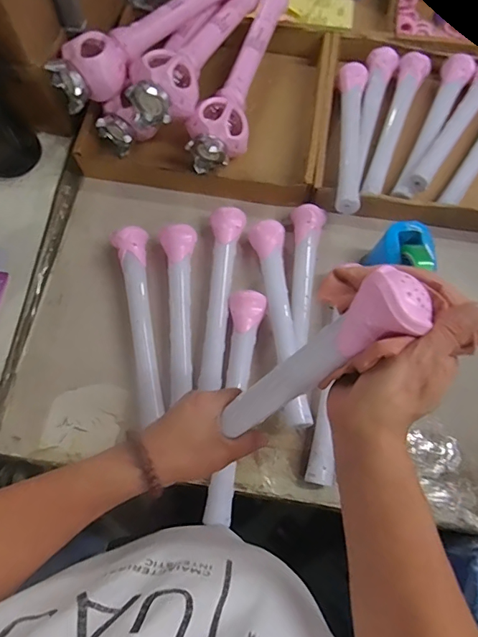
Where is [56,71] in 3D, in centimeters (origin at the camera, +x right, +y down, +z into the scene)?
(-26.4, -35.8, 63.6)

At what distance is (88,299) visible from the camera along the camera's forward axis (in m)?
0.654

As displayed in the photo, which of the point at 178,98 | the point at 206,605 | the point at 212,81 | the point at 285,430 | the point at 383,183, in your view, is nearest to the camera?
the point at 206,605

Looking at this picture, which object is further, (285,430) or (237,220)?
(237,220)

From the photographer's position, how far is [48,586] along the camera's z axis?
32.1 centimetres

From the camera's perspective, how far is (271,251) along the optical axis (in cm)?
65.7

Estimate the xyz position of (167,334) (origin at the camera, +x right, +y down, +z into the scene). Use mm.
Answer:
(-101, 23, 623)

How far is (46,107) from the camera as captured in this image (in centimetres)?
71.1

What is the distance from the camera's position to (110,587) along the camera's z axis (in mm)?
294

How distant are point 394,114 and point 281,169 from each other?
225mm

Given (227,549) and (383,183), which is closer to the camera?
(227,549)

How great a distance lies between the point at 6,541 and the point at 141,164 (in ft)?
1.997

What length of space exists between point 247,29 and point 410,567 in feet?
2.829

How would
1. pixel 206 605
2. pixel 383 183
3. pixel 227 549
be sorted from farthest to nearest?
pixel 383 183, pixel 227 549, pixel 206 605

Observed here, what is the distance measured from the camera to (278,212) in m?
0.725

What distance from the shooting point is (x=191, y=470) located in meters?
0.369

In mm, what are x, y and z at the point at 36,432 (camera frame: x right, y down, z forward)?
(-273, 154, 594)

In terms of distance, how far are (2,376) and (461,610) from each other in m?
0.589

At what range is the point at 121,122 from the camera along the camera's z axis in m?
0.712

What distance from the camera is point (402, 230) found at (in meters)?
0.606

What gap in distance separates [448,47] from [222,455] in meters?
0.843

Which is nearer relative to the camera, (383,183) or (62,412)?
(62,412)

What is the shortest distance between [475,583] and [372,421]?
0.314 metres
